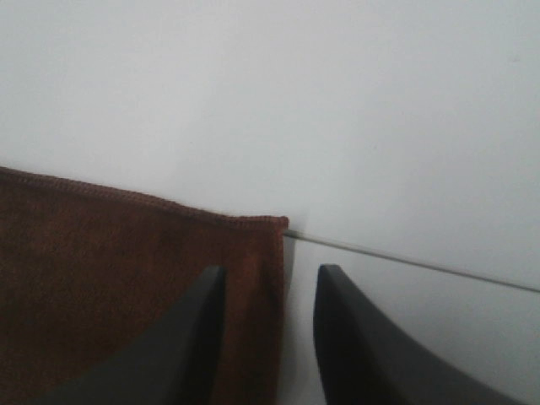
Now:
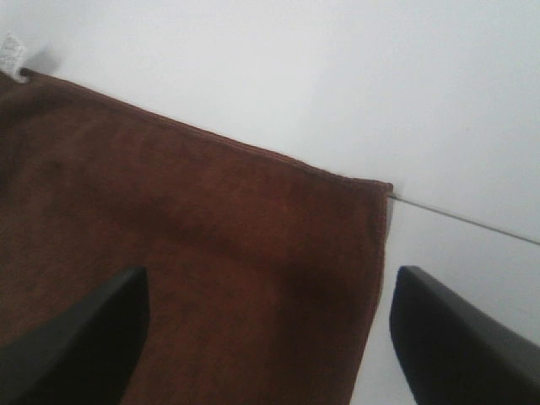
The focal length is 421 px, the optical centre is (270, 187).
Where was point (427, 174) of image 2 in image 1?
[331, 202]
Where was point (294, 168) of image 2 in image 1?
[166, 212]
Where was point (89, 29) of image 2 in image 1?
out of view
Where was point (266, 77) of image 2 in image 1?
[126, 102]
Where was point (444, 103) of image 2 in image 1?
[344, 118]
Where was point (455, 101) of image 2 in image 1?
[356, 115]
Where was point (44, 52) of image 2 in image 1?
out of view
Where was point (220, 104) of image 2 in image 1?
[64, 137]
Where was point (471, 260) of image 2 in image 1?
[400, 310]
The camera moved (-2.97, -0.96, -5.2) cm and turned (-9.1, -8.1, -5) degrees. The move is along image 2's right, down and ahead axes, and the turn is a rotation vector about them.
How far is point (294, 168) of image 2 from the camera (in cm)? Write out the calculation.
In image 1: (166, 212)
Lens distortion: small
Without the rotation = (166, 212) rotated by (9.1, 8.1, 5) degrees = (228, 139)
Parallax in x = 228 − 294 = -66 px
Pixels from centre = 228 − 270 = -42 px
Depth = (focal length × move right − pixels from centre × move ahead) ÷ parallax = (421 × (-2.97) − (-42) × (-5.2)) ÷ (-66) = (-1250.37 − 218.4) ÷ (-66) = -1468.77 ÷ (-66) = 22.3 cm
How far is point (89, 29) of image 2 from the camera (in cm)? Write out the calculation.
In image 1: out of view, so can't triangulate
Depth ≈ 27.4 cm
